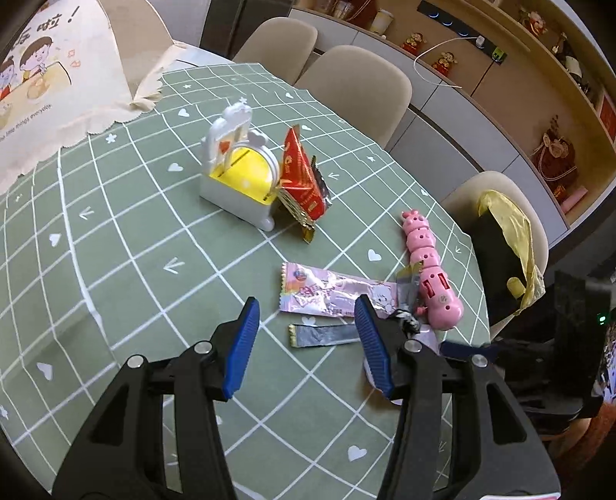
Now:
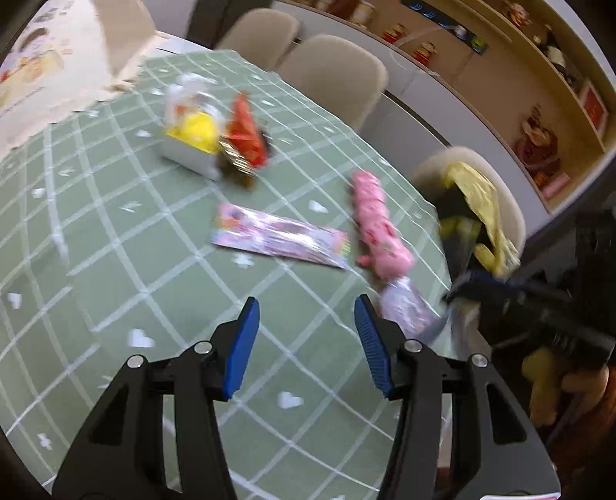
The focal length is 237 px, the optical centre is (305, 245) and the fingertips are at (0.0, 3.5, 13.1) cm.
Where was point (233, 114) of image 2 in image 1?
[285, 153]
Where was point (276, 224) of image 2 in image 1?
[341, 285]
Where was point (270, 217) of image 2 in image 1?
[333, 275]
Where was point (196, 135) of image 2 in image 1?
[244, 179]
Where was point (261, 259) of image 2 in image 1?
[325, 320]
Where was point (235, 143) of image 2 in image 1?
[294, 193]
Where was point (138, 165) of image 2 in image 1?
[170, 208]
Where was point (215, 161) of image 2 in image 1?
[269, 211]
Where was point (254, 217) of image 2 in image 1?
[317, 276]
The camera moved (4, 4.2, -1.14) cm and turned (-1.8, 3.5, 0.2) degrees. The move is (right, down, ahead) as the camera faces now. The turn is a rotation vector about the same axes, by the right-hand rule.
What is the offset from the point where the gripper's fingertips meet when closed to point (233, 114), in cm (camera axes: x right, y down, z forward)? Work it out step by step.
In image 1: (285, 153)
Lens distortion: too large to triangulate
Depth by eye ≈ 19.4 cm
Right of the camera ≈ -6.9 cm
Down from the camera ≈ -12.6 cm
From the fingertips = (right, down, depth) - fingertips = (-6.9, -12.6, 19.4) - (0.0, 3.5, 13.1) = (-6.9, -16.1, 6.3) cm
Between the fingers? no
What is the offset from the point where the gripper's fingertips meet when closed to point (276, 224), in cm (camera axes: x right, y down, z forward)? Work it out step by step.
In image 1: (341, 285)
Lens distortion: small
Without the rotation = (341, 285) rotated by (1.8, -3.5, -0.2) degrees = (326, 277)
Parallax in y = 277 - 224 = 53 px
Pixels from centre = 277 - 245 = 32 px
Depth = (focal length · move down - pixels from centre · move ahead) / parallax = (237 · 4.2 - 32 · (-1.14)) / 53 = (995.4 - (-36.48)) / 53 = 1031.88 / 53 = 19.5 cm
Right of the camera = (x - centre x) · depth / focal length = (276 - 305) · 19.5 / 237 = -2.4 cm
Down from the camera = (y - centre y) · depth / focal length = (224 - 245) · 19.5 / 237 = -1.7 cm
From the fingertips = (right, down, depth) - fingertips = (-2.4, -1.7, 19.5) - (0.0, 3.5, 13.1) = (-2.4, -5.2, 6.4) cm
Between the fingers? no
